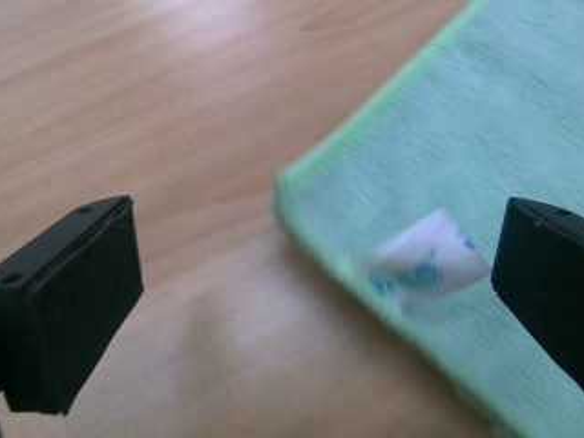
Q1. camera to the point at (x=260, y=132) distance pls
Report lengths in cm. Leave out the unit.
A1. 15.5

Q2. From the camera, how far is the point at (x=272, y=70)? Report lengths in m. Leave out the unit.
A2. 0.168

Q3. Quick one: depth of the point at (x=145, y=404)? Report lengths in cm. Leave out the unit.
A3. 11.6

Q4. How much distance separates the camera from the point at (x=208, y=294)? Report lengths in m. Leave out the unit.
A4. 0.129

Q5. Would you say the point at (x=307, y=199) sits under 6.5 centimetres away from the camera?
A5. no

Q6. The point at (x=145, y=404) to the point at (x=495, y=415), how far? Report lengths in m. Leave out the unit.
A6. 0.101

